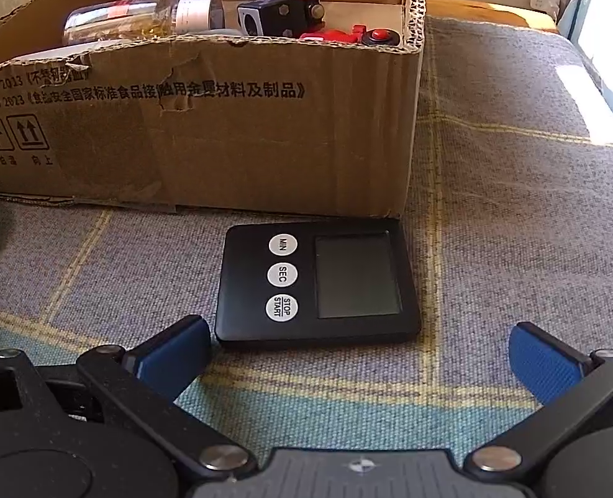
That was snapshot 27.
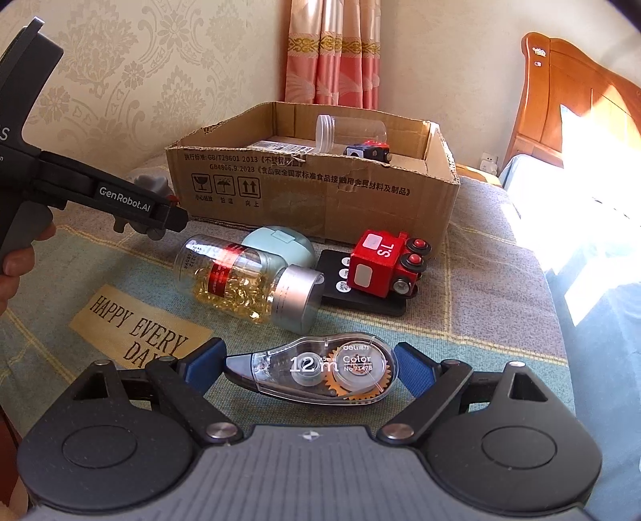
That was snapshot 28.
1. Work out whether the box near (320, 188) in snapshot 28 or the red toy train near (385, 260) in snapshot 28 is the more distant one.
Of the box near (320, 188) in snapshot 28 and the red toy train near (385, 260) in snapshot 28, the more remote from the camera is the box.
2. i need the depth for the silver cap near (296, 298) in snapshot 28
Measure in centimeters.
The photo places the silver cap near (296, 298) in snapshot 28 at a depth of 16.1 centimeters.
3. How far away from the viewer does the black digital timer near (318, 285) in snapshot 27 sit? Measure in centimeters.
The depth at the black digital timer near (318, 285) in snapshot 27 is 16.1 centimeters.
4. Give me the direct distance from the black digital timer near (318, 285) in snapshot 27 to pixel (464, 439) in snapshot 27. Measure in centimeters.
The segment joining the black digital timer near (318, 285) in snapshot 27 and pixel (464, 439) in snapshot 27 has a length of 7.2 centimeters.
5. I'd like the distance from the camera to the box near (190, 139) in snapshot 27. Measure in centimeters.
By my estimate, the box near (190, 139) in snapshot 27 is 16.4 centimeters from the camera.
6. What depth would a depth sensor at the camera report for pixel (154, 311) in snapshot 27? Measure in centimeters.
Pixel (154, 311) in snapshot 27 lies at roughly 16.7 centimeters from the camera.
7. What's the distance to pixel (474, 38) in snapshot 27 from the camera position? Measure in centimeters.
Pixel (474, 38) in snapshot 27 lies at roughly 30.7 centimeters from the camera.
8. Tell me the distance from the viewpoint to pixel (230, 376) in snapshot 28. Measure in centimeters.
From the lens, pixel (230, 376) in snapshot 28 is about 12.5 centimeters away.
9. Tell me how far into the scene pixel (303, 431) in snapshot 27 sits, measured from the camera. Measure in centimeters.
The estimated depth of pixel (303, 431) in snapshot 27 from the camera is 13.5 centimeters.
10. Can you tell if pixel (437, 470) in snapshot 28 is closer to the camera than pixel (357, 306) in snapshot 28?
yes
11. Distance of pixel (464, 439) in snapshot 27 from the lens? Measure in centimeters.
Pixel (464, 439) in snapshot 27 sits 12.8 centimeters from the camera.
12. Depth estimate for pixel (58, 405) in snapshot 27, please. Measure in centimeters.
The distance between the camera and pixel (58, 405) in snapshot 27 comes out to 7.0 centimeters.
